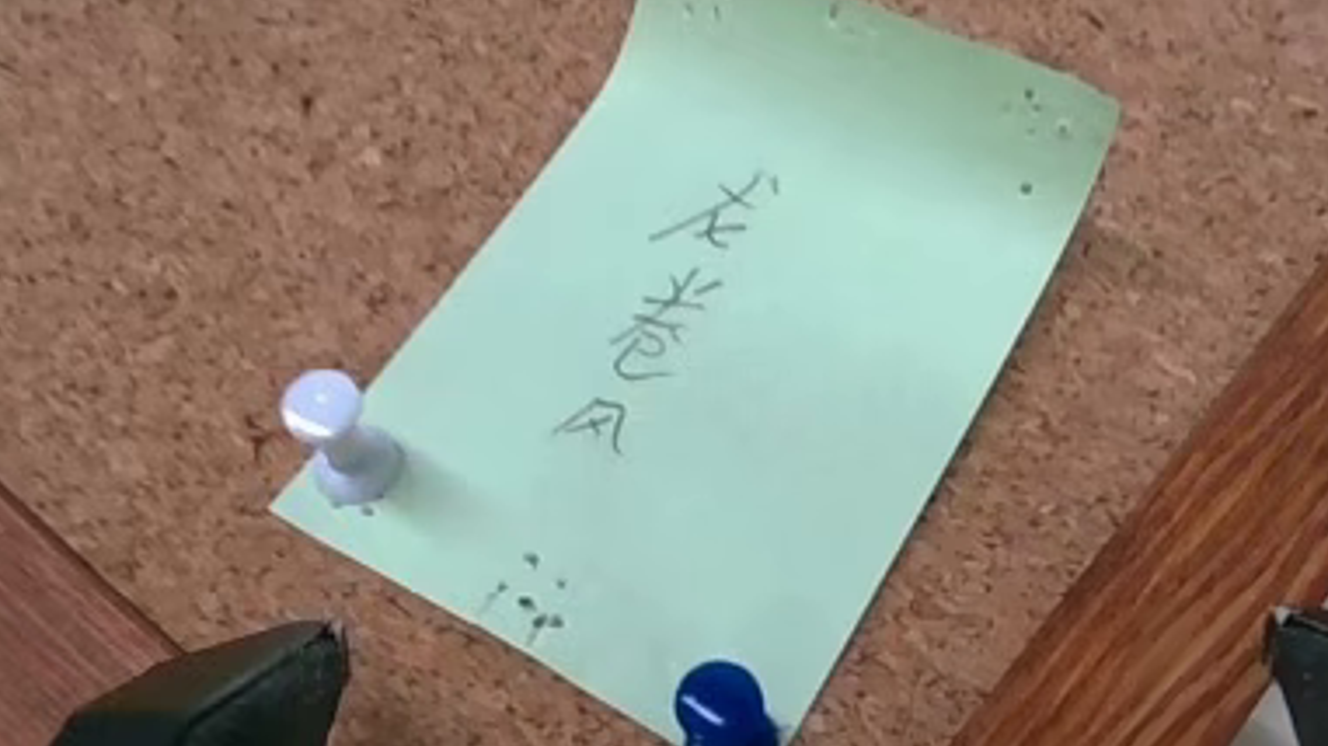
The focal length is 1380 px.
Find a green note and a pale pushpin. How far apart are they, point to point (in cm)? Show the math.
Green note: at (684, 399), depth ≈ 12.8 cm
Pale pushpin: at (353, 458), depth ≈ 11.9 cm
Difference in the image plane ≈ 2.9 cm
Depth difference = 12.8 - 11.9 = 0.9 cm
Distance = √(difference in the image plane² + depth difference²) = √(2.9² + 0.9²) = 3.0 cm
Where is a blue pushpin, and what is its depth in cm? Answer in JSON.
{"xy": [733, 744], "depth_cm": 10.6}
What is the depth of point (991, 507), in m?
0.125
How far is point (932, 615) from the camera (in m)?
0.120
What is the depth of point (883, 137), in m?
0.143
